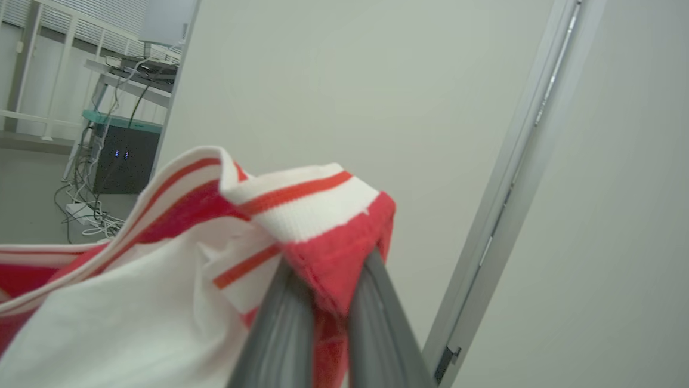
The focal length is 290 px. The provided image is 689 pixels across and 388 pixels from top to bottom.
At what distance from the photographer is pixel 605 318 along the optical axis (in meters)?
0.448

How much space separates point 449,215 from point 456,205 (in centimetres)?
2.3

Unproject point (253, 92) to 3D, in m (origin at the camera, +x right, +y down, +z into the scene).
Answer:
(-0.247, -0.274, 0.772)

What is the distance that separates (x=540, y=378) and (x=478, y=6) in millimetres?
663

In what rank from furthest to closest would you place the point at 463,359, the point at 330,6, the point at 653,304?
the point at 330,6
the point at 463,359
the point at 653,304

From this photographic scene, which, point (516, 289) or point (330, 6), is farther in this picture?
point (330, 6)

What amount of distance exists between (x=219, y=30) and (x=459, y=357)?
101.8 cm

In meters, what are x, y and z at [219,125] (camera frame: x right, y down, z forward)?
(-0.359, -0.197, 0.821)

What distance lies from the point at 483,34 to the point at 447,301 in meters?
0.500

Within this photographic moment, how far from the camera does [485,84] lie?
0.535m

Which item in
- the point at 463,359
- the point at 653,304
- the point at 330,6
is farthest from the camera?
the point at 330,6

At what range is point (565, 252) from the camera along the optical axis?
1.562 ft

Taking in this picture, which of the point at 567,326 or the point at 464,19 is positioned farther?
the point at 464,19

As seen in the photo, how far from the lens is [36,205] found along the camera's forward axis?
5.067 feet

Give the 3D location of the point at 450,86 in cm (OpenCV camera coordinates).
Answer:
(20.5, -20.7, 56.2)

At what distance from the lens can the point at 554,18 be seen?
48.0cm

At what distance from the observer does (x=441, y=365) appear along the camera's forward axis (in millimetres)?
552

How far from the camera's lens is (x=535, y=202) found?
19.47 inches

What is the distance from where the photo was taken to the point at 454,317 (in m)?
0.545

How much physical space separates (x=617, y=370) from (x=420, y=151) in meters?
0.462

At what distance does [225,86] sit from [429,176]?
0.626 meters

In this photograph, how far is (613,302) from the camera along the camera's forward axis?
1.460 ft

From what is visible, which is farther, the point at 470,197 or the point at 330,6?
the point at 330,6
